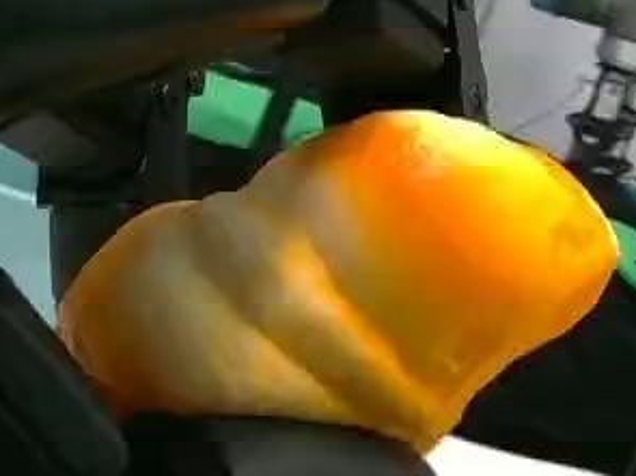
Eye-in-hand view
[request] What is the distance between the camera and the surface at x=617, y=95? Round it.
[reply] 1.21 metres
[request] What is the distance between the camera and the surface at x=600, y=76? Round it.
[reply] 1.17 metres
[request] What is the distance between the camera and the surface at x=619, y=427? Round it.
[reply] 0.82 metres
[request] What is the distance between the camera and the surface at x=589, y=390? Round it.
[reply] 0.82 metres
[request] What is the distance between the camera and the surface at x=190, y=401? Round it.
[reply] 0.10 metres
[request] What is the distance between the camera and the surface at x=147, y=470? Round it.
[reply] 0.09 metres
